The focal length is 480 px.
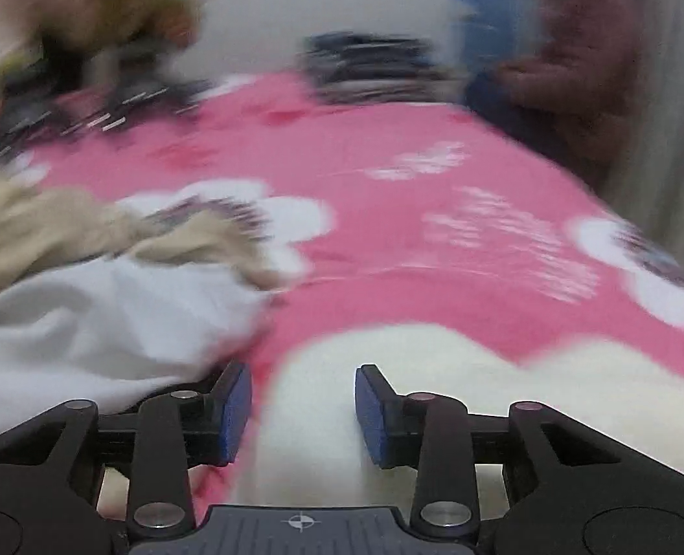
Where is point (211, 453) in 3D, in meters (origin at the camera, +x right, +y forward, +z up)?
(-0.026, 0.095, -0.037)

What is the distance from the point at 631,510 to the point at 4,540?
0.089 m

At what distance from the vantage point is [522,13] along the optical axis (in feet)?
3.502

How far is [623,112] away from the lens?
35.67 inches

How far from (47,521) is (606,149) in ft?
3.719

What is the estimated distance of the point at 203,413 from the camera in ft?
0.321

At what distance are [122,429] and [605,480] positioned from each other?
0.286 ft

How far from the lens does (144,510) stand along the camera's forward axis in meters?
0.062

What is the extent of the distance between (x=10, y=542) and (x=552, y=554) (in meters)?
0.071

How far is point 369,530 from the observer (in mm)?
62

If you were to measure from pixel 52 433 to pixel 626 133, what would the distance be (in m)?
1.154

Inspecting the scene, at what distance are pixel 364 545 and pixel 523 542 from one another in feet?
0.071

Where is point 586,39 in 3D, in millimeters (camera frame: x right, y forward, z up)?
(492, 795, 458)

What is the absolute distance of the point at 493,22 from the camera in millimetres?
1086

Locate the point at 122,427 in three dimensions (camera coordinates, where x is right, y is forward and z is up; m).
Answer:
(-0.042, 0.085, -0.030)

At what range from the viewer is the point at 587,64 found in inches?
31.94

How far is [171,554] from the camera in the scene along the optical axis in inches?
2.09

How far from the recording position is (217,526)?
6.0 cm
